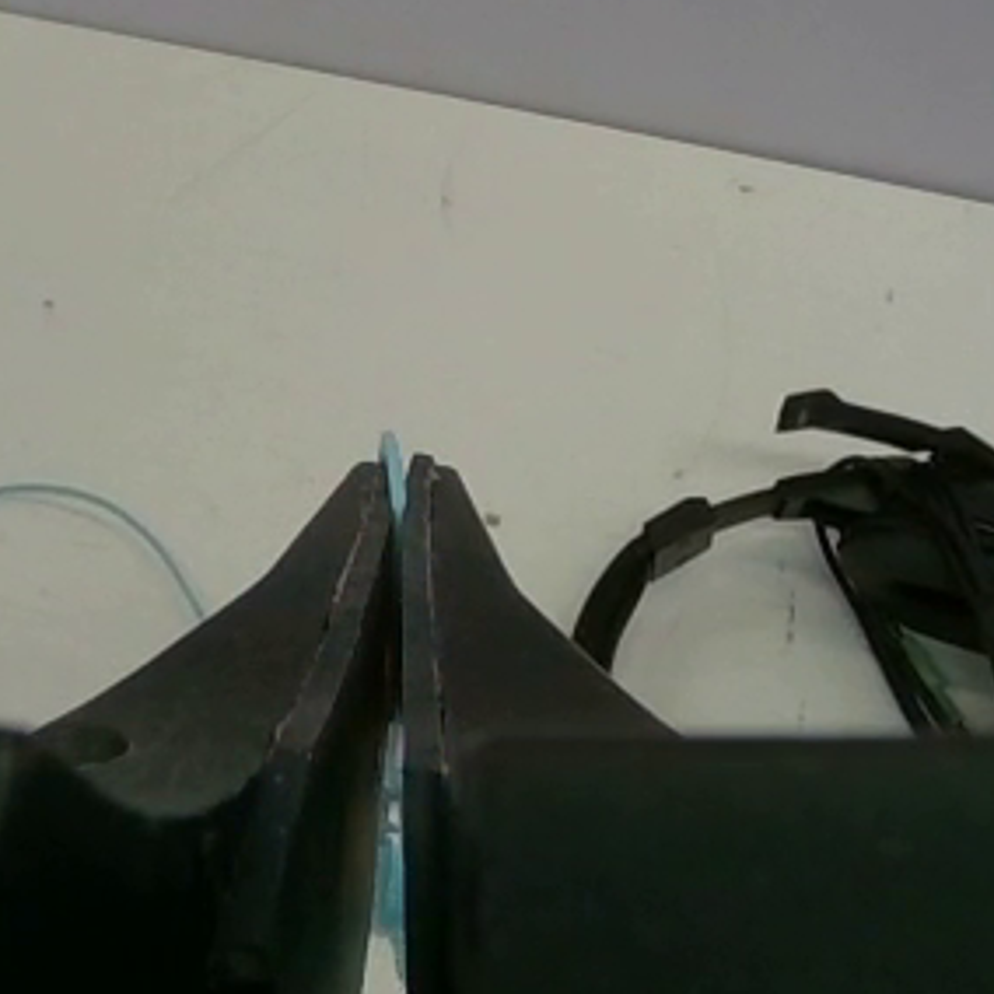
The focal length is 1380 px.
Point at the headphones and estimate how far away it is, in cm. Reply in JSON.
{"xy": [943, 540], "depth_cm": 42.6}
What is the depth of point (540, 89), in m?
0.633
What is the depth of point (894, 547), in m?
0.436
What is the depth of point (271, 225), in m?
0.596
